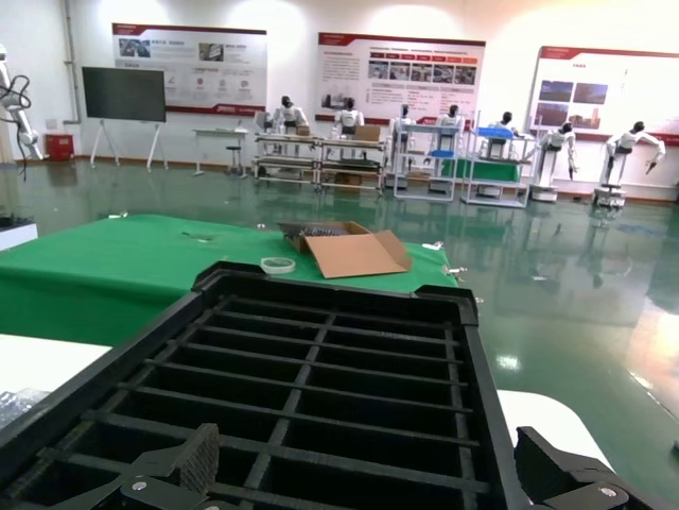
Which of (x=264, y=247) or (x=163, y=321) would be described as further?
(x=264, y=247)

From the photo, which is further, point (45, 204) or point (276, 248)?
point (45, 204)

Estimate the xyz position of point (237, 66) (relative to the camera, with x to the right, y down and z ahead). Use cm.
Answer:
(-153.5, -280.5, 606.5)

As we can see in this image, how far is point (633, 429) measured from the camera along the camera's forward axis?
1.677m

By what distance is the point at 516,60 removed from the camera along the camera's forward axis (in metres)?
5.634

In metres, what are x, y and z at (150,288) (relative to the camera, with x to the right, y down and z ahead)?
(-0.368, 0.059, 0.795)

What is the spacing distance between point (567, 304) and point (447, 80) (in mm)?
4076

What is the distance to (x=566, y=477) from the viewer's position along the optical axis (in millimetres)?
110

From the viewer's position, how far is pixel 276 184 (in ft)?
20.169

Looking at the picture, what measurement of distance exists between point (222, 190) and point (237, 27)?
2454 millimetres

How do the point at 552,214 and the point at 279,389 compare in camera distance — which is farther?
the point at 552,214

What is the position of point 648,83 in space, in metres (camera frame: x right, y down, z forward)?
(4.085, -2.319, 5.468)

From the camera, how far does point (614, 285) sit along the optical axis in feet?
10.643

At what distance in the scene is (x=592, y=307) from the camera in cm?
282.4

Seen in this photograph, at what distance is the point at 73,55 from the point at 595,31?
753.1 cm

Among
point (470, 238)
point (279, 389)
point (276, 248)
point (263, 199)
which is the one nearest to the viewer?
point (279, 389)

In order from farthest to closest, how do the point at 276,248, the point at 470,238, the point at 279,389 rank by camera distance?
the point at 470,238 → the point at 276,248 → the point at 279,389

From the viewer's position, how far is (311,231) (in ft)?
3.879

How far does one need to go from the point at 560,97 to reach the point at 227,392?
21.585 feet

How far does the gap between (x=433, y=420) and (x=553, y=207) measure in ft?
20.403

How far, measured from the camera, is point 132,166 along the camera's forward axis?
260.99 inches

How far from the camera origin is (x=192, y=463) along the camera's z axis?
0.388 ft

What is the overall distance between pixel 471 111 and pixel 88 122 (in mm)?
5928
